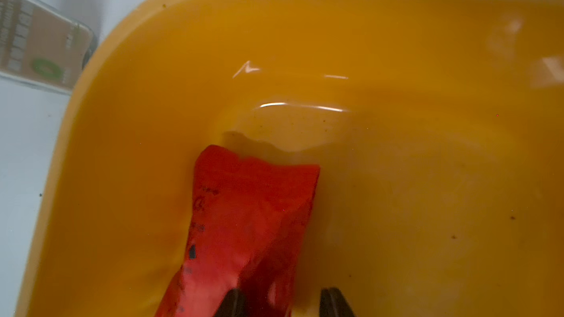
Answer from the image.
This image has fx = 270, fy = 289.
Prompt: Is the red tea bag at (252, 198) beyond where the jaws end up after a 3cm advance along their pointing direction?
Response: No

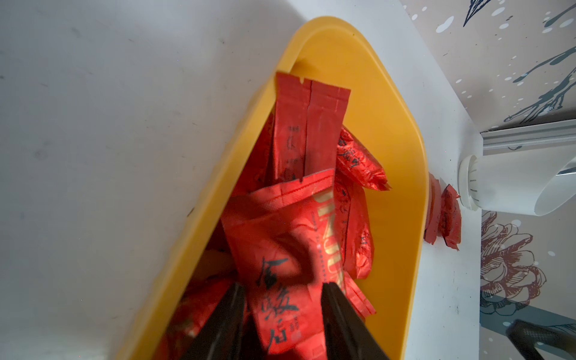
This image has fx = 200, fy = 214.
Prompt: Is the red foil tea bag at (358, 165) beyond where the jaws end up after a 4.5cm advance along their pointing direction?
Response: Yes

